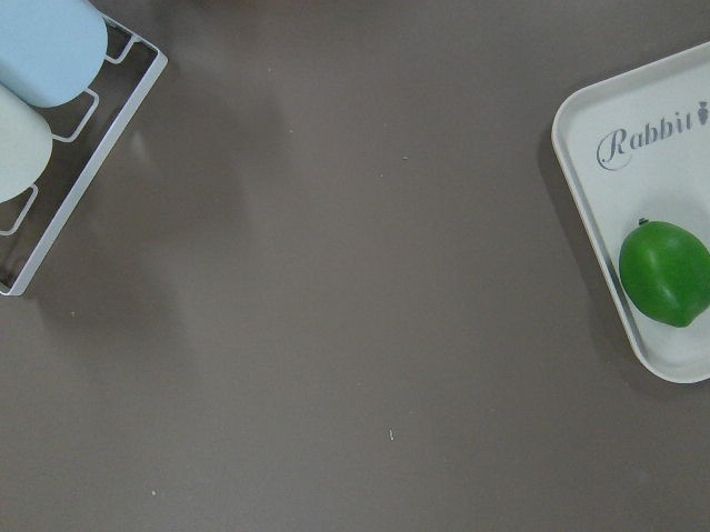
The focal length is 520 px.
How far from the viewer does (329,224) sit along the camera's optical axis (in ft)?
1.294

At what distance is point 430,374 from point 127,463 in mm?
245

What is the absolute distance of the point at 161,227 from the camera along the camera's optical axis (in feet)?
1.331

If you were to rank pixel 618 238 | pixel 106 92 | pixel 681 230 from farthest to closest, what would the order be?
pixel 106 92
pixel 618 238
pixel 681 230

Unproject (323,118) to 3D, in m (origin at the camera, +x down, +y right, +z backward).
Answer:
(-0.114, -0.024, -0.399)

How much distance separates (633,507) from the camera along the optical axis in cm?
36.5

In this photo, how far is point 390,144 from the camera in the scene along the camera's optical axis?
393 millimetres

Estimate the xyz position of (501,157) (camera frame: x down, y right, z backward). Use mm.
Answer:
(-81, 110, -386)

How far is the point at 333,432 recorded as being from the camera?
0.387 metres

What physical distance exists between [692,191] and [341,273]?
0.262 metres

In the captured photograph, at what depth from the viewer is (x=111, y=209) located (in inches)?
16.14

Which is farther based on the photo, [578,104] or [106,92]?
[106,92]

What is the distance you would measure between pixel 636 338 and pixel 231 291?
298mm

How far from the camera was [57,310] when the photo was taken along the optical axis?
1.345ft

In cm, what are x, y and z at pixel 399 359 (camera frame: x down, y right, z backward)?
(7.0, 3.3, -38.5)

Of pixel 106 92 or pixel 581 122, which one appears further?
pixel 106 92

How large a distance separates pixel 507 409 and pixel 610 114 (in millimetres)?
229

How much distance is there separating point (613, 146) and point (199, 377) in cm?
35.6

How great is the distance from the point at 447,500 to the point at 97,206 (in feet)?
1.155

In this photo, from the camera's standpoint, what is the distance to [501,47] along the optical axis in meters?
0.390

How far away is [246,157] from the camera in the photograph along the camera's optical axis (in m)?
0.402

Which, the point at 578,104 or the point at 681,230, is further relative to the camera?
the point at 578,104

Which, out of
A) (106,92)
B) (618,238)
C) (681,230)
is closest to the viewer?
(681,230)
